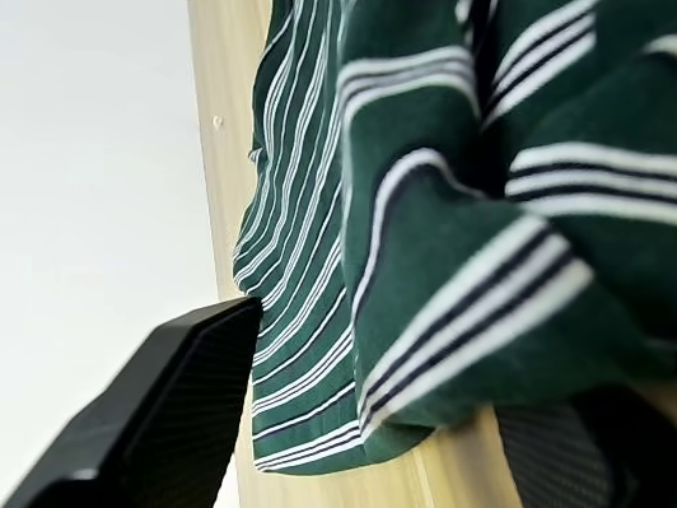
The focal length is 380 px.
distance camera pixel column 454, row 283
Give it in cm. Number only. 6.8
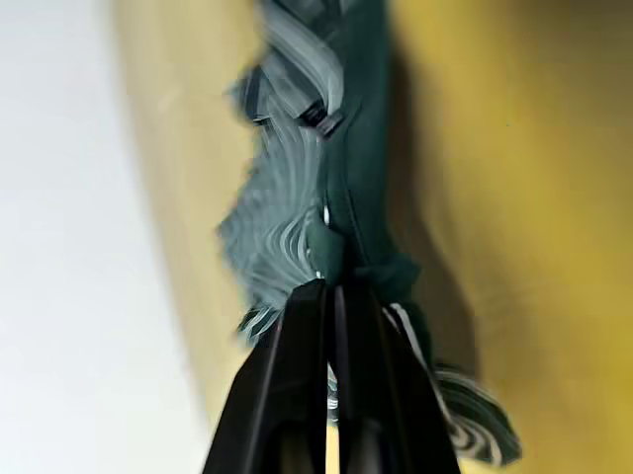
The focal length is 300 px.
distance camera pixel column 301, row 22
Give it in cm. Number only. 11.7
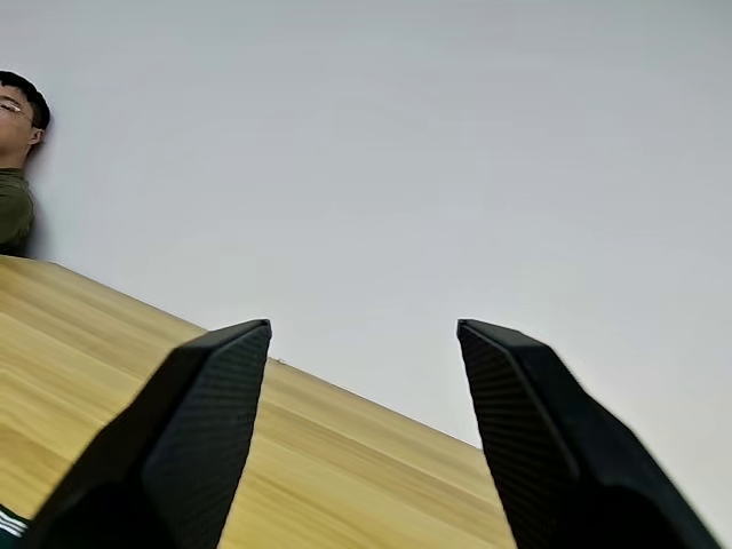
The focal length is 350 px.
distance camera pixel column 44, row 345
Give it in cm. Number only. 48.9
